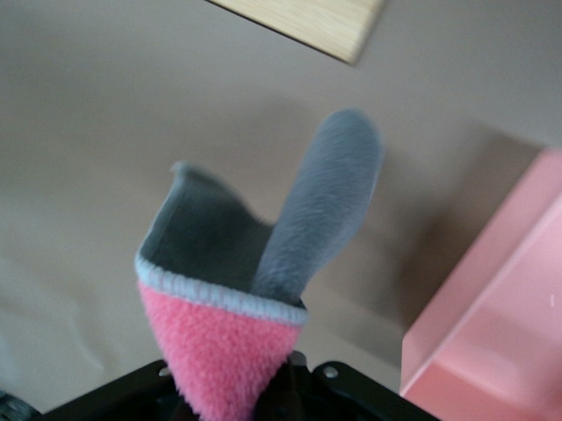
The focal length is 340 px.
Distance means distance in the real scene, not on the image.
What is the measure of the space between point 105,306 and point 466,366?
56.9cm

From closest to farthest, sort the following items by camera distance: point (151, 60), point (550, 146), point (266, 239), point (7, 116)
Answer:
point (266, 239) < point (550, 146) < point (151, 60) < point (7, 116)

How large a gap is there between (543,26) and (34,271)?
2.618 ft

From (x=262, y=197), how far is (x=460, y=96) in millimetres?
259

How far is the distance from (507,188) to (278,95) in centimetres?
28.3

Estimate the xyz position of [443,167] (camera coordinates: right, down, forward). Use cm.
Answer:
(18.4, -5.1, 38.8)

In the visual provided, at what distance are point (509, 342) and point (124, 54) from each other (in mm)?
619

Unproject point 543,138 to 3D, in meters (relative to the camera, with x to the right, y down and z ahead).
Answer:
(0.275, -0.078, 0.356)

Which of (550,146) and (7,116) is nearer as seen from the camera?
(550,146)

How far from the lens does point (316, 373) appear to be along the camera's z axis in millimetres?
110

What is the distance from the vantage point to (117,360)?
615 mm

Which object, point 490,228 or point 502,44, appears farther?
point 490,228

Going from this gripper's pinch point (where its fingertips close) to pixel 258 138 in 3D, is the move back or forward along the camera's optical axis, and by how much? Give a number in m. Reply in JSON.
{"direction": "forward", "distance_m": 0.265}

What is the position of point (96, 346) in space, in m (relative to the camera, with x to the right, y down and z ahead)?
(-0.343, 0.248, 0.618)

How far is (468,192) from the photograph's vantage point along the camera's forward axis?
39.0 centimetres

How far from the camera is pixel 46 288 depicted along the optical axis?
1.979 ft

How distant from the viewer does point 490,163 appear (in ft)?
1.232

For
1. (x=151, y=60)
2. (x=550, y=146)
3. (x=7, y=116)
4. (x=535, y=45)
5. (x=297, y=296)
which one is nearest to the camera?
(x=297, y=296)

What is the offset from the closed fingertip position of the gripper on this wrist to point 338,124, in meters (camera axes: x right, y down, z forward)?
(0.040, -0.106, 0.017)

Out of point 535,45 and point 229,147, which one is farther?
point 229,147

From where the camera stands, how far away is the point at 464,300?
0.351 meters

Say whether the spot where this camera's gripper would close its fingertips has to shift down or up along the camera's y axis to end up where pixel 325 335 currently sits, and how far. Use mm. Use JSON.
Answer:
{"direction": "down", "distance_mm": 120}

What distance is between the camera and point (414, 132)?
384mm

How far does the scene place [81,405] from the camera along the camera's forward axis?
92 mm

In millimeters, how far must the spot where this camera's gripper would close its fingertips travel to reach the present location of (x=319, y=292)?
321

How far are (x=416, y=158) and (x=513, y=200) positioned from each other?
111 millimetres

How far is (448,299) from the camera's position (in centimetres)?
39.2
